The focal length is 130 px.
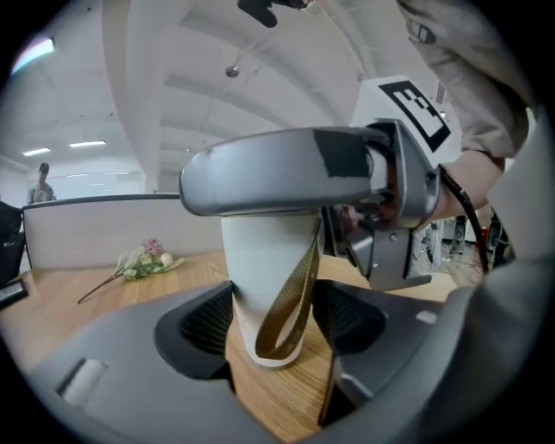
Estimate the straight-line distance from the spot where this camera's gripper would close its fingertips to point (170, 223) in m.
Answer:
0.555

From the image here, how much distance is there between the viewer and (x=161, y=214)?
0.429 meters

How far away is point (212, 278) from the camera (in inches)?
12.57

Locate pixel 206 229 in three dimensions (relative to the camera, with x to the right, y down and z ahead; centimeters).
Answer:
(-31.1, 4.4, 56.0)

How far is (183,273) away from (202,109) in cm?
426.8

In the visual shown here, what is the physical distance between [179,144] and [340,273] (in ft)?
19.190

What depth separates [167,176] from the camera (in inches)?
209.72

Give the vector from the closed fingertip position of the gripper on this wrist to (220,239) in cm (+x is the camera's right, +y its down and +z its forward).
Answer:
(-27.1, 4.4, 49.6)

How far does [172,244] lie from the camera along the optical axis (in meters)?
0.457

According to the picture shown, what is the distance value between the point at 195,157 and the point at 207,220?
0.566 metres

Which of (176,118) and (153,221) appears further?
(176,118)

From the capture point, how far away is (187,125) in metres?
3.065

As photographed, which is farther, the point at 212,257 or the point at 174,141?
the point at 174,141

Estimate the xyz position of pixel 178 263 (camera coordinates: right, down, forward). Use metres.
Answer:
(-0.308, 0.139, 0.351)

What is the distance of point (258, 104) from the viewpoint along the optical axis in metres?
2.821

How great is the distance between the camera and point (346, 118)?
308.2 cm

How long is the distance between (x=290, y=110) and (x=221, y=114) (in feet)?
6.416

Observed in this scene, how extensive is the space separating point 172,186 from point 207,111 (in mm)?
4549

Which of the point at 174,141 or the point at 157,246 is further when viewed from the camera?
the point at 174,141

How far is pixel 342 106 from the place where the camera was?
8.562ft

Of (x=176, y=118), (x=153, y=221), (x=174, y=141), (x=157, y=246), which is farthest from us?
(x=174, y=141)

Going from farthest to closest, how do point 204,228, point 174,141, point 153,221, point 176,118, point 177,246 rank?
point 174,141
point 176,118
point 204,228
point 177,246
point 153,221

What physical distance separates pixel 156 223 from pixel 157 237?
5.6cm

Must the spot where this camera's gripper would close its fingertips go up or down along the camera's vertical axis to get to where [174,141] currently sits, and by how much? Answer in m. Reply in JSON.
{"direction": "up", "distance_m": 2.843}

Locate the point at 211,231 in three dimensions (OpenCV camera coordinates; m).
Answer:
(-0.296, 0.057, 0.573)

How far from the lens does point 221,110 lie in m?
2.838
